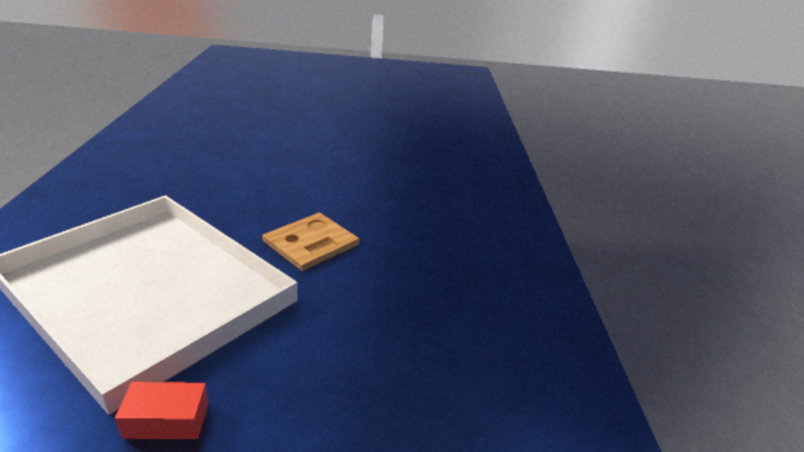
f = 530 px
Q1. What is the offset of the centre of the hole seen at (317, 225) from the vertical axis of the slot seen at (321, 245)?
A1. Approx. 2.1 in

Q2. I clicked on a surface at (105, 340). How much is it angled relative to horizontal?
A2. Approx. 0°

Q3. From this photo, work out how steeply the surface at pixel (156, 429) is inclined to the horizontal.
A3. Approx. 90°

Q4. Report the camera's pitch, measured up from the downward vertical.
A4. Approx. 58°

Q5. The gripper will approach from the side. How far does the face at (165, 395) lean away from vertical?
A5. Approx. 90°

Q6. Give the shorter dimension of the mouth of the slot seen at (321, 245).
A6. Approx. 0.9 in

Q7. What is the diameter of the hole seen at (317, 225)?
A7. Approx. 1.2 in

